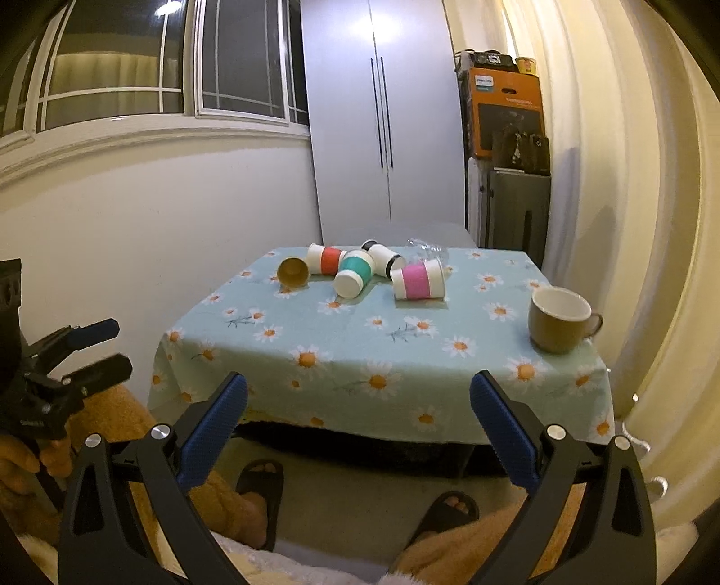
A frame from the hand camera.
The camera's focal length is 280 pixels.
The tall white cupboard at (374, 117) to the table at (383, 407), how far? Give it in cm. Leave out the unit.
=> 173.1
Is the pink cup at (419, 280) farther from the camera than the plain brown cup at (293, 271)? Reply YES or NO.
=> NO
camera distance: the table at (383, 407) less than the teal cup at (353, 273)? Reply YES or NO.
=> YES
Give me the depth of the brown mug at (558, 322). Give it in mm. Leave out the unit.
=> 294
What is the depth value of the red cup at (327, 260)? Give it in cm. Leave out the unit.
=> 61.3
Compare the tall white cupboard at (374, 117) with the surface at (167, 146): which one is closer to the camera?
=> surface at (167, 146)
